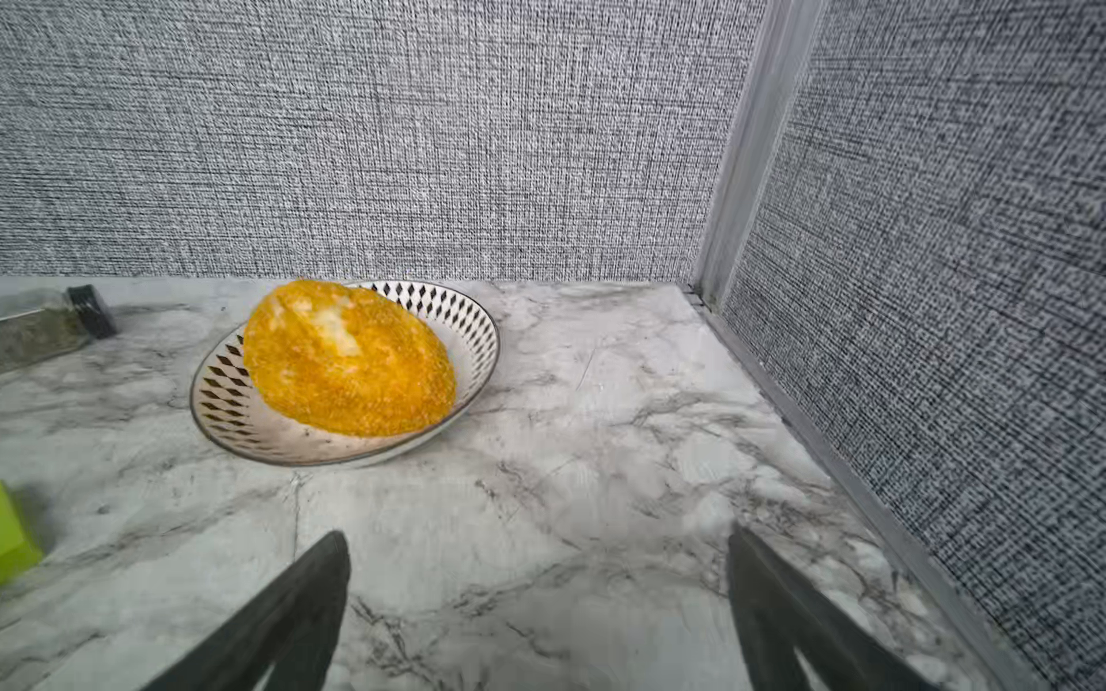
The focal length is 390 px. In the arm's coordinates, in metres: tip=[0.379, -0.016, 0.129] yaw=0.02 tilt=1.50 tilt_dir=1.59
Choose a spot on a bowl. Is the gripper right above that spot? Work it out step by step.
Bowl: pixel (225, 388)
Going straight down, the gripper lands: below the picture
Offset right in the picture ≈ -0.215 m
Offset up in the picture ≈ 0.152 m
Picture right, in the arm's axes = (cos(yaw), sin(yaw)) = (cos(0.02), sin(0.02)) = (1.000, 0.020)
Picture up, in the arm's axes = (-sin(yaw), cos(yaw)) = (-0.020, 1.000)
Move = offset right × picture right + offset up × picture up = -0.215 × (1.000, 0.020) + 0.152 × (-0.020, 1.000) = (-0.218, 0.148) m
Target = tip + move = (0.379, -0.016) + (-0.218, 0.148) = (0.161, 0.132) m
Distance to move = √((-0.218)² + 0.148²) = 0.263 m
Lined up (within 0.02 m)? 0.263 ≥ 0.02, so no
